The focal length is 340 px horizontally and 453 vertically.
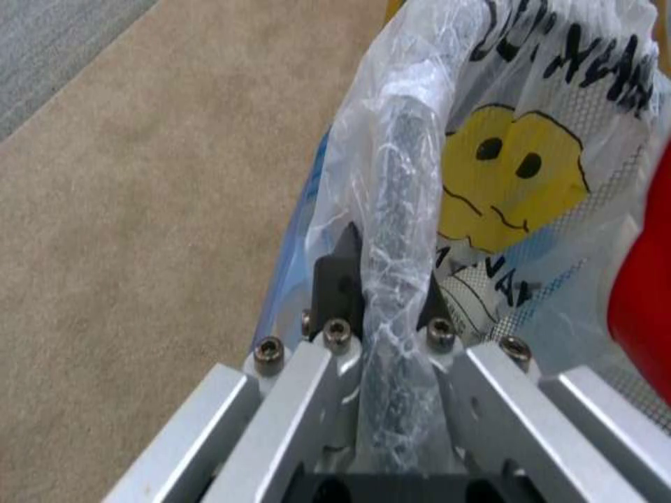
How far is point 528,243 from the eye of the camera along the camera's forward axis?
214 millimetres

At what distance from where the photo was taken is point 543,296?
0.221 meters

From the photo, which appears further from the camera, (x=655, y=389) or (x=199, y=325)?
(x=199, y=325)

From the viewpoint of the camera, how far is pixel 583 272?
0.656 ft

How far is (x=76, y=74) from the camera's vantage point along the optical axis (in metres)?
0.662

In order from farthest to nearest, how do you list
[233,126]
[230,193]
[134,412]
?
[233,126], [230,193], [134,412]

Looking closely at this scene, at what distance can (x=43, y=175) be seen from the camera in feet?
1.789

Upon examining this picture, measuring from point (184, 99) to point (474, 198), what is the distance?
0.645 meters

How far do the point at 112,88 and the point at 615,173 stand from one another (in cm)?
78.7

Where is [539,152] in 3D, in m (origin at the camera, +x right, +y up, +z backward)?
(0.107, 0.040, -0.180)

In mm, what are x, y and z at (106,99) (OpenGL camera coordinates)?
(-441, 221, -643)

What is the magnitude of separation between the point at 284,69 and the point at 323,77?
0.295ft

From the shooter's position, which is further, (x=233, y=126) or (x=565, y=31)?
(x=233, y=126)

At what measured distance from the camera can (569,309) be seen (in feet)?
0.693

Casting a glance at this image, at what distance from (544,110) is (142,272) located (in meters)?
0.515

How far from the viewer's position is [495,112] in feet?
0.560

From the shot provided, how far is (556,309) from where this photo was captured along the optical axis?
0.217 meters

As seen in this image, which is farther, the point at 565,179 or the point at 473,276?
the point at 473,276

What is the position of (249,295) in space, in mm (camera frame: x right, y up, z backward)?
(-131, -46, -509)

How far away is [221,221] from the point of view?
56.1cm

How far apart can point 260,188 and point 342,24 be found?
0.498 meters

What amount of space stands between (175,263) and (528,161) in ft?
1.578

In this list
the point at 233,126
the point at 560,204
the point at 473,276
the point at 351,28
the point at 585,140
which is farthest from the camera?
the point at 351,28
